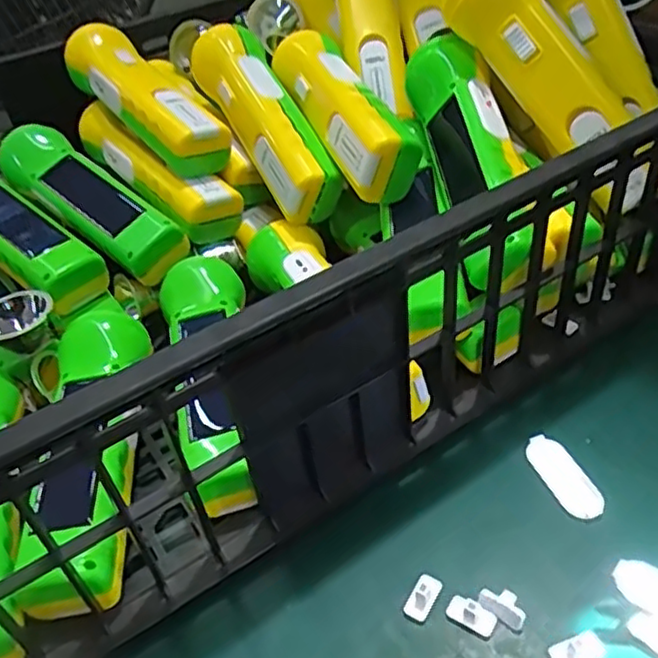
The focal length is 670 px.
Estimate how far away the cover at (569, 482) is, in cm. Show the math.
Endpoints: (531, 437), (596, 518)
Actual size ≈ 5.2 cm
Size in pixels = √((596 - 531)² + (518 - 437)²) = 104 px
Depth = focal length × actual size / size in pixels = 670 × 5.2 / 104 = 33.5 cm
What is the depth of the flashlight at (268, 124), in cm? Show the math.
Endpoints: (208, 29), (324, 220)
Actual size ≈ 15.5 cm
Size in pixels = √((324 - 208)² + (220 - 29)²) = 223 px
Depth = focal length × actual size / size in pixels = 670 × 15.5 / 223 = 46.6 cm
